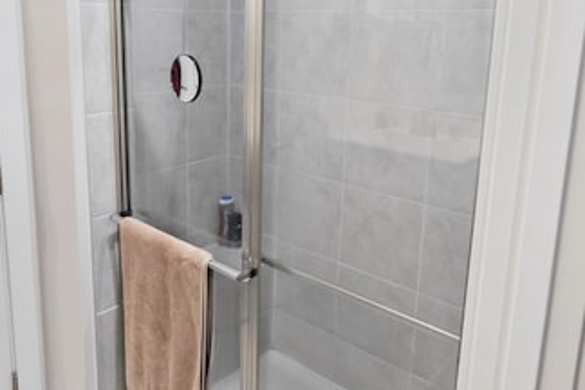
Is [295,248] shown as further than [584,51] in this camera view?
Yes

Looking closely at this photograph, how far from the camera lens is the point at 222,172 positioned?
4.79 feet

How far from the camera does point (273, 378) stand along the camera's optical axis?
1.79 m

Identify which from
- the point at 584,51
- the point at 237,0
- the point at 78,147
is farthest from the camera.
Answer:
the point at 78,147

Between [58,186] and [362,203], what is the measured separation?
980 millimetres

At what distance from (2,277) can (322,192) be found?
107 centimetres

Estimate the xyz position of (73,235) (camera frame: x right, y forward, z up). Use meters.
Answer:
(-0.66, 1.59, -0.12)

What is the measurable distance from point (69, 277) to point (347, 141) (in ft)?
3.17

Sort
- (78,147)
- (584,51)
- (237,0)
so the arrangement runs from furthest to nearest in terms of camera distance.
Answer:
(78,147)
(237,0)
(584,51)

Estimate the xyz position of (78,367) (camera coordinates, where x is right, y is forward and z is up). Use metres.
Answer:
(-0.69, 1.73, -0.55)

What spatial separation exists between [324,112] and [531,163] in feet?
3.34

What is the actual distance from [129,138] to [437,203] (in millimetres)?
962

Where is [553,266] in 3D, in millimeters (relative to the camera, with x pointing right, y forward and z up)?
(280, 649, -75)

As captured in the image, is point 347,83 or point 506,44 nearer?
point 506,44

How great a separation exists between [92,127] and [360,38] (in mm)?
804

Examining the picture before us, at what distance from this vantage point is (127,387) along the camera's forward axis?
5.80ft

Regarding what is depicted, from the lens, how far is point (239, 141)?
1.35 m

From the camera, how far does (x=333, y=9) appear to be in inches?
58.7

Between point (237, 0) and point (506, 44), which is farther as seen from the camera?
point (237, 0)

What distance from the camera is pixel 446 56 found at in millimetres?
1450

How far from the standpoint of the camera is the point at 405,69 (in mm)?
1515

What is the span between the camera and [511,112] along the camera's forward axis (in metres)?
0.65

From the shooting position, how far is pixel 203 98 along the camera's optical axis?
4.81 feet
